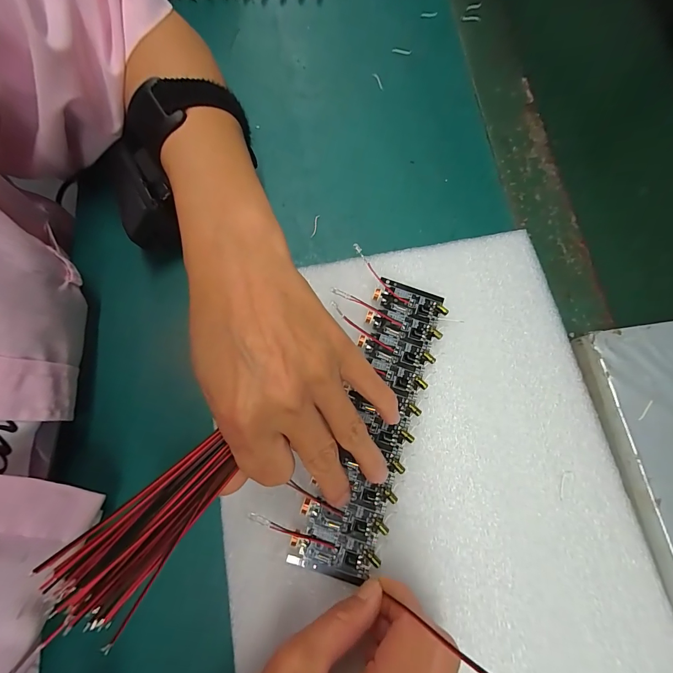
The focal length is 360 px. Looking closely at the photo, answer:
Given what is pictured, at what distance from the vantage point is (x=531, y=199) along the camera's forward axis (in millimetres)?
256

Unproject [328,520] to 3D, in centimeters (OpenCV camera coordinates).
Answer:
(-0.4, 9.6, 18.9)

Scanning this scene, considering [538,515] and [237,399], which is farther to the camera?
[538,515]

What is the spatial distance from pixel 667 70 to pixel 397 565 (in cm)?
96.4

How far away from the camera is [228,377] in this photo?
0.136 metres

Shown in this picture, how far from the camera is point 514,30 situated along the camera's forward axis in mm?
608

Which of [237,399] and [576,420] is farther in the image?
[576,420]

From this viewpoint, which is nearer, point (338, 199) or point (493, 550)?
point (493, 550)

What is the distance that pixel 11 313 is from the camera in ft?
0.561

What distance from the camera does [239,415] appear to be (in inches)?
5.23

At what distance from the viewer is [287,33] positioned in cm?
29.8

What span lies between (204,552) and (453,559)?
0.155 meters

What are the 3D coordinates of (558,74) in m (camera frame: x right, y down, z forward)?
(0.444, -0.522, 0.692)

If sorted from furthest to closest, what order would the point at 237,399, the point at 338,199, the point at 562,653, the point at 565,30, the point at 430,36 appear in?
the point at 565,30
the point at 430,36
the point at 338,199
the point at 562,653
the point at 237,399

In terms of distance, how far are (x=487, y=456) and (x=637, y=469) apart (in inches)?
3.07

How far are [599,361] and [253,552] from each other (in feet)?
0.724

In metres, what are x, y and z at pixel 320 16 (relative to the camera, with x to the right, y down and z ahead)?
(-0.013, -0.277, 0.304)

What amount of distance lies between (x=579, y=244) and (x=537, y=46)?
0.653 meters

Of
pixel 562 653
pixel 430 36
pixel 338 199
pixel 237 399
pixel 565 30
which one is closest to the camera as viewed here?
pixel 237 399

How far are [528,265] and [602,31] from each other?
2.442 feet

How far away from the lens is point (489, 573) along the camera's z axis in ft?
0.607

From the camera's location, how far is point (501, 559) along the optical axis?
187mm

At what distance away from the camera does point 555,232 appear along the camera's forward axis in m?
0.250
